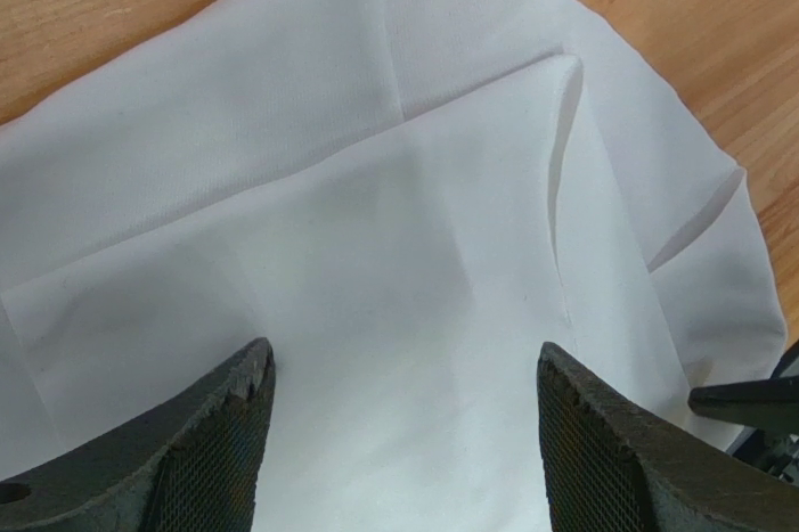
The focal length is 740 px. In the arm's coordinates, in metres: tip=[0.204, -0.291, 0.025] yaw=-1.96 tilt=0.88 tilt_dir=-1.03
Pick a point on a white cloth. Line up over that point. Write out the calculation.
White cloth: at (386, 176)
Where the gripper would land: (349, 336)
Gap right in the picture: about 0.008 m
Gap up in the picture: about 0.036 m
Picture right, in the arm's axes = (cos(yaw), sin(yaw)) = (cos(-1.96), sin(-1.96)) = (-0.379, -0.925)
Picture up, in the arm's axes = (-sin(yaw), cos(yaw)) = (0.925, -0.379)
Move = gap right * picture right + gap up * picture up = 0.008 * (-0.379, -0.925) + 0.036 * (0.925, -0.379) = (0.030, -0.021) m
New position = tip + move = (0.204, -0.291) + (0.030, -0.021) = (0.234, -0.312) m
Distance to move = sqrt(0.030^2 + (-0.021)^2) = 0.037 m
Lined up already (within 0.02 m)? 0.037 >= 0.02, so no
